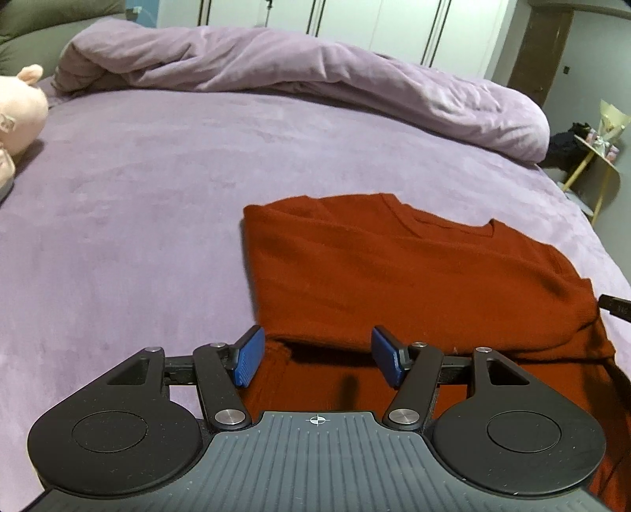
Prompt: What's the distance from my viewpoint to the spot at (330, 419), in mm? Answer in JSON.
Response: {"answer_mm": 61}

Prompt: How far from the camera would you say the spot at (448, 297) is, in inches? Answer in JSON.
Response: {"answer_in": 9.0}

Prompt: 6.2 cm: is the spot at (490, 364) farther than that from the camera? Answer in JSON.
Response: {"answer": true}

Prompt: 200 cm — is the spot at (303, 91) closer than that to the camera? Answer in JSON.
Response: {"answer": true}

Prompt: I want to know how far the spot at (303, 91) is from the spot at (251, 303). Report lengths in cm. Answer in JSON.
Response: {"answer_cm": 66.4}

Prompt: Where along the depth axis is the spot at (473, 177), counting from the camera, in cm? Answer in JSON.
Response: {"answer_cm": 50.0}

